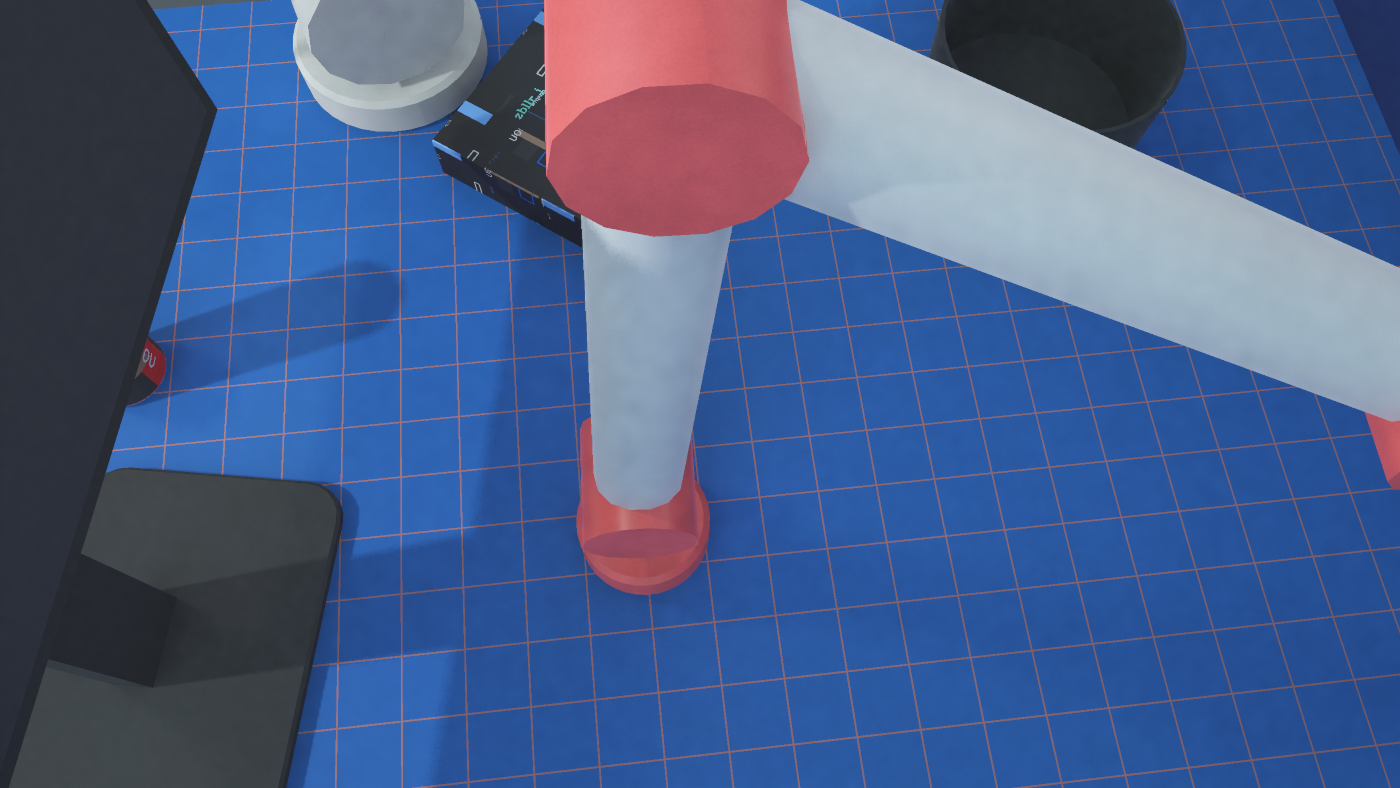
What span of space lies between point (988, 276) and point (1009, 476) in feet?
0.50

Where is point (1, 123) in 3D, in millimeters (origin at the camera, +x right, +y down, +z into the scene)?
(-303, -117, 463)

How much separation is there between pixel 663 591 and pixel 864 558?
132 mm

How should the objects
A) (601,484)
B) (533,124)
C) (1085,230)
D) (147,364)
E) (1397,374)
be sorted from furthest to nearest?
(533,124) > (147,364) > (601,484) > (1397,374) > (1085,230)

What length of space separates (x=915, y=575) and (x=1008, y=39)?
445mm

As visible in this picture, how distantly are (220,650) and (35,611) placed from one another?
0.510 feet

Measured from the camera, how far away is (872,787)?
63.9cm

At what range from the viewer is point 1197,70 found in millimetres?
846

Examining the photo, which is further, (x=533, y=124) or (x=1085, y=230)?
(x=533, y=124)

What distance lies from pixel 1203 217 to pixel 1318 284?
50 mm

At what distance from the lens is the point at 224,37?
849 mm

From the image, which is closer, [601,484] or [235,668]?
[601,484]

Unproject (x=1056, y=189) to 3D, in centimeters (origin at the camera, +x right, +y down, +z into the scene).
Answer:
(9.7, -5.5, 28.9)

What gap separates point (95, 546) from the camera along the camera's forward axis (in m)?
0.68

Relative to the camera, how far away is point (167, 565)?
2.219ft

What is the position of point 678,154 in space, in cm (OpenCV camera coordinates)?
(-0.5, -5.7, 25.4)

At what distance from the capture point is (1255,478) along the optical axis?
0.72m

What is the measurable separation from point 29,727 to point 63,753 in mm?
28

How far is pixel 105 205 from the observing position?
54.4 centimetres

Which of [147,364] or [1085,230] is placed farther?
[147,364]

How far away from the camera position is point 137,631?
625 mm

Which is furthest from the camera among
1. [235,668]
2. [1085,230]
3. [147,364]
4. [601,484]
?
[147,364]

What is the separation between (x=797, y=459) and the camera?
71.8cm
